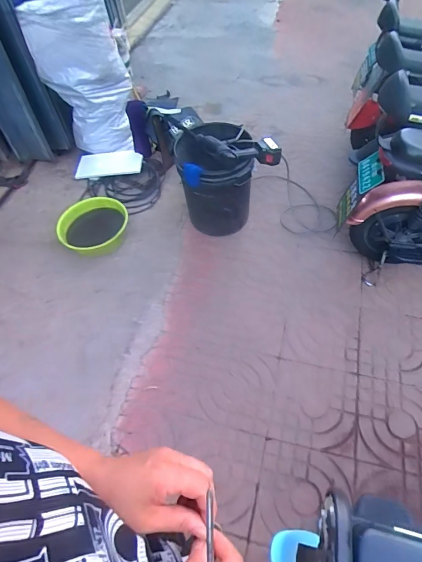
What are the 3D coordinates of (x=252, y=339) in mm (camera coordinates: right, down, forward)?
(168, 238, 1482)

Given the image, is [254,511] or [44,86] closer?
[254,511]

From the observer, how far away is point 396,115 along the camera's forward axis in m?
1.149

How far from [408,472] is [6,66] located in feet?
7.419

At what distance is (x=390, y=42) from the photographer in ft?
4.534

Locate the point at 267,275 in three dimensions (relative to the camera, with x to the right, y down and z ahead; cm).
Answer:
(25.9, -2.7, 166.8)

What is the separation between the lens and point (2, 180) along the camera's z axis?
1.916m

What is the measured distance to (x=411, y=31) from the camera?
1687 mm

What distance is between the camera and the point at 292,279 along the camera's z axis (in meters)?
1.660

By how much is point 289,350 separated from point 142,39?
2.180 m

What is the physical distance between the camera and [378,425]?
127.2 centimetres

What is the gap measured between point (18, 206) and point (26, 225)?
0.103 metres

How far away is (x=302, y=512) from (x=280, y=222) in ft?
4.090

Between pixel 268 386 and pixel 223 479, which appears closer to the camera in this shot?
pixel 223 479

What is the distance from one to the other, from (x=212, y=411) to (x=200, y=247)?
0.772m

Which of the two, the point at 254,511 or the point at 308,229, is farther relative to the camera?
the point at 308,229

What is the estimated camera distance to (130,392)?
1396mm

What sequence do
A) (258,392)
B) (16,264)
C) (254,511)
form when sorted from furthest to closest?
(16,264) → (258,392) → (254,511)

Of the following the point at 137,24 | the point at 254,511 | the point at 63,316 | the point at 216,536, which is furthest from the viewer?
the point at 137,24

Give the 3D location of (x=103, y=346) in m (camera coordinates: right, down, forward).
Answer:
(-0.435, 0.264, 1.487)

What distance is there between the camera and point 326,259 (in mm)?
1711

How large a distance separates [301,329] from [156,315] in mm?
609

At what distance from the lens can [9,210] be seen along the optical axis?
1.781 meters
